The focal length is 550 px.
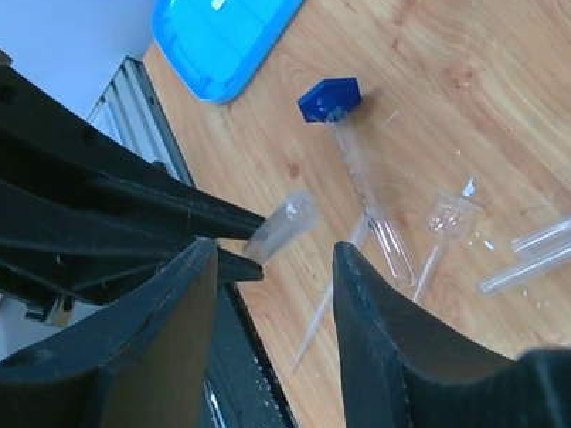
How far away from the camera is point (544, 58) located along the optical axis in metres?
0.36

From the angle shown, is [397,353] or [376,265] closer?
[397,353]

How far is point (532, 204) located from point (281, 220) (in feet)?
0.68

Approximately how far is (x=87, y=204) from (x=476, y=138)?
0.888ft

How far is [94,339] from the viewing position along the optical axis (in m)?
0.08

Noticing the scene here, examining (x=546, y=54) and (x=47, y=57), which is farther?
(x=47, y=57)

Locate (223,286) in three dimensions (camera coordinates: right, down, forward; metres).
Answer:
(-0.060, 0.070, 0.540)

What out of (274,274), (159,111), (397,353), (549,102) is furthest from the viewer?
(159,111)

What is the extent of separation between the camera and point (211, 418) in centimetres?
51.3

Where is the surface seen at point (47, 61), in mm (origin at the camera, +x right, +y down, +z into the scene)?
(-323, -207, 740)

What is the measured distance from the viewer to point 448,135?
1.305 ft

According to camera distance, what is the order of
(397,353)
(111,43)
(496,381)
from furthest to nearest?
(111,43)
(397,353)
(496,381)

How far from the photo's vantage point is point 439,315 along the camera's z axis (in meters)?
0.38

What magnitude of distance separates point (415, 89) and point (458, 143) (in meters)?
0.06

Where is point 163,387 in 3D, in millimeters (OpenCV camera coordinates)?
(-20, 28, 92)

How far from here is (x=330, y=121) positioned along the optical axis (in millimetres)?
458

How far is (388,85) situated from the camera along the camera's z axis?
0.44m

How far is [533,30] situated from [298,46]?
232mm

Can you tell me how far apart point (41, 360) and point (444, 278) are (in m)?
0.34

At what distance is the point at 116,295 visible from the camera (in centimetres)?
24.4

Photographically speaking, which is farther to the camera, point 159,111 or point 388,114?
point 159,111

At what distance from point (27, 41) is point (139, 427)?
74.9 cm

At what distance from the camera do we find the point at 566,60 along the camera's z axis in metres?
0.35
